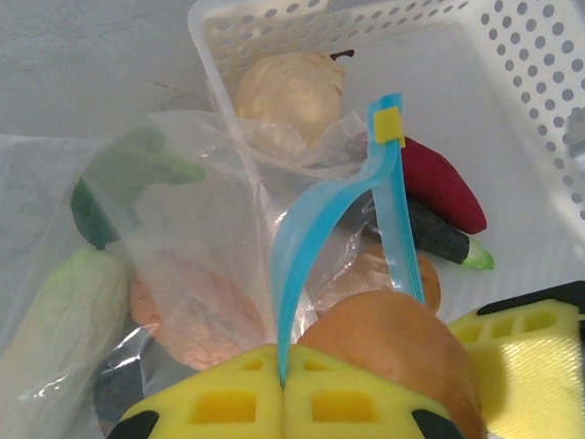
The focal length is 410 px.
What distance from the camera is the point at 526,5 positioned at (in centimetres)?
30.7

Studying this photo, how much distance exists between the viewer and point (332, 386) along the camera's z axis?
72mm

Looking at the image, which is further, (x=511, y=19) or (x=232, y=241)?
(x=511, y=19)

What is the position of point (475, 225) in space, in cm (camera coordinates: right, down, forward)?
(13.1, 0.4, 29.3)

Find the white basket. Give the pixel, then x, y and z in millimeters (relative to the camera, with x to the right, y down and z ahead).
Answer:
(534, 59), at (189, -125, 317)

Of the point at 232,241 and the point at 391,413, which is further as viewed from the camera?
the point at 232,241

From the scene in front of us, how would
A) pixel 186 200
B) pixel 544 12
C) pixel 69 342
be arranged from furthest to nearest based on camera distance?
pixel 544 12 > pixel 186 200 > pixel 69 342

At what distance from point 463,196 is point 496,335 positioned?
17.0 cm

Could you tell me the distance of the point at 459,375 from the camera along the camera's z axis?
116mm

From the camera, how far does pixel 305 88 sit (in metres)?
0.236

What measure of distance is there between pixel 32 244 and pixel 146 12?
0.187 meters

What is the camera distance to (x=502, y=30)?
1.082 feet

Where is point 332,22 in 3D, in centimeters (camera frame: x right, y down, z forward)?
(2.8, -13.8, 28.1)

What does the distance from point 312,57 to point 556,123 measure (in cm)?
20.9

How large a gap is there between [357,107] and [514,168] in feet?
0.460

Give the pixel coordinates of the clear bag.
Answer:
[29, 224]

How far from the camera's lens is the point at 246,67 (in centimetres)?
28.0

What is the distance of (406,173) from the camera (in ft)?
0.909

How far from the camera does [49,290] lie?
0.747 ft
